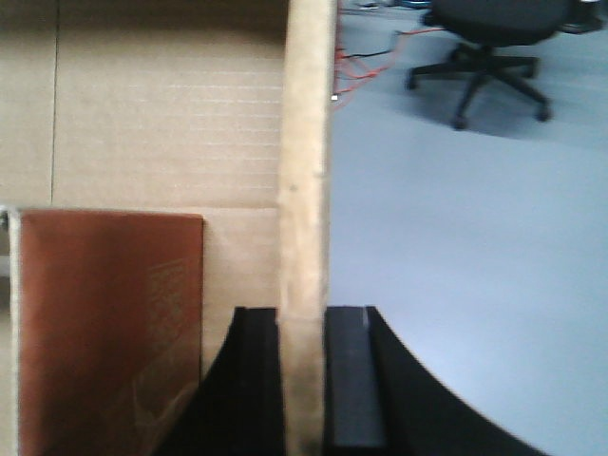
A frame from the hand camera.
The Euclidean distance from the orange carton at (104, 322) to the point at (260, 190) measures 12.1 centimetres.
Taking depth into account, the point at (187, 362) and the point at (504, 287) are 113.0 centimetres apart.
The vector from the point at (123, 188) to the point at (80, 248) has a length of 11.5 centimetres.
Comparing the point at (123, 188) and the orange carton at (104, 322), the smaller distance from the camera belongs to the orange carton at (104, 322).
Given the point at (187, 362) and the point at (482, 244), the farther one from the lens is the point at (482, 244).
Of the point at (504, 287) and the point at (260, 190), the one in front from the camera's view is the point at (260, 190).
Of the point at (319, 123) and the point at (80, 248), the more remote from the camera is the point at (80, 248).
